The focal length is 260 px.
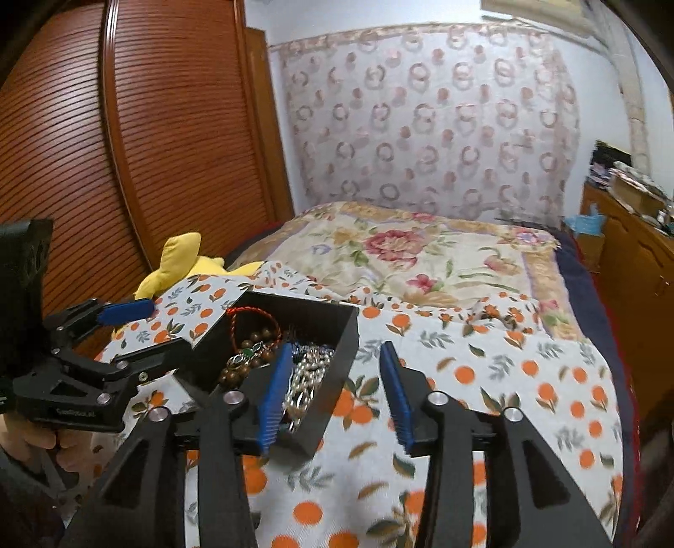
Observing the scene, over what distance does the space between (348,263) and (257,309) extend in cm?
70.7

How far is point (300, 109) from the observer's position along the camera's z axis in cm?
179.6

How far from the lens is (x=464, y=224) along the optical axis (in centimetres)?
112.5

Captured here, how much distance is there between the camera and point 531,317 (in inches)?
18.64

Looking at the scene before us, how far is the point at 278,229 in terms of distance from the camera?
126.1 cm

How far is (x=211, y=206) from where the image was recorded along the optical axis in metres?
0.96

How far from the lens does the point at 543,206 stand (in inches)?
54.77

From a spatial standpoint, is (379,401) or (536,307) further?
(536,307)

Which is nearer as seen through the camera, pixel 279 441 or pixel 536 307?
pixel 279 441

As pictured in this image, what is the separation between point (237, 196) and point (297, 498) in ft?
3.85

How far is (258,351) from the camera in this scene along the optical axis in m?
0.26

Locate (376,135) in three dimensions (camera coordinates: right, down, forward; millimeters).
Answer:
(312, -1130, 1721)

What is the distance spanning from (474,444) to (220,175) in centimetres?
117.4

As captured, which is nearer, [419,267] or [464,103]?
[419,267]

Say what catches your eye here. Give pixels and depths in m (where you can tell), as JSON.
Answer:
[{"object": "pearl string", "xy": [305, 375]}, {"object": "red cord bracelet", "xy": [252, 314]}, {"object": "orange-print cloth", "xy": [484, 362], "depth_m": 0.220}, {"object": "black open box", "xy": [332, 326], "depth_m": 0.245}, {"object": "small pendant", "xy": [248, 352], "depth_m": 0.256}, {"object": "yellow plush toy", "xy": [181, 261], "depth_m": 0.570}]

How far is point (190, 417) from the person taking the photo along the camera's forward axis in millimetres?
64

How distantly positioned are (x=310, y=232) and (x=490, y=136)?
57.58 inches

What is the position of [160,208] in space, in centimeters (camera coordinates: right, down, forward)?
(-61.8, -27.0, 73.6)
